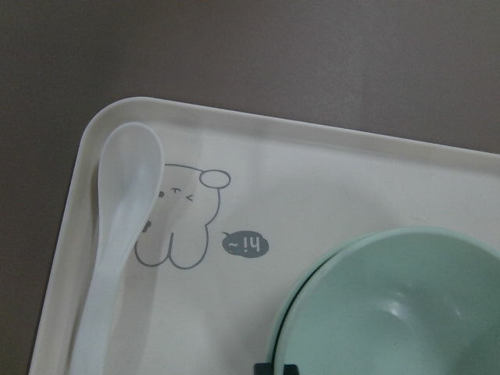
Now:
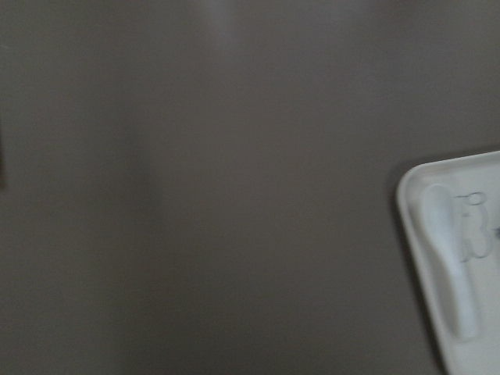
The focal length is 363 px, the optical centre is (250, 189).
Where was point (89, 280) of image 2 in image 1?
out of view
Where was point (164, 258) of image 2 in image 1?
out of view
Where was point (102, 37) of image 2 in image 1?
out of view
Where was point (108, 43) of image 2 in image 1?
out of view
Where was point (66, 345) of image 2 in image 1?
out of view
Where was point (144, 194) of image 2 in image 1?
out of view
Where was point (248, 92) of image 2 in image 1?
out of view
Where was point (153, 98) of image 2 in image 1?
out of view
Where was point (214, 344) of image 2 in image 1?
out of view
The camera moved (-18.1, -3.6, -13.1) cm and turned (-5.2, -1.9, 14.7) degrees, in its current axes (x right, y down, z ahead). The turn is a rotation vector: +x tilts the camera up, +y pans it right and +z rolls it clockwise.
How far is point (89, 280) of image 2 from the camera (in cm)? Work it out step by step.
Same point in image 1: out of view, so can't triangulate
Estimated depth ≈ 33.3 cm
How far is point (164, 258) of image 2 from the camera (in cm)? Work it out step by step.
Same point in image 1: out of view, so can't triangulate
Estimated depth ≈ 34.0 cm
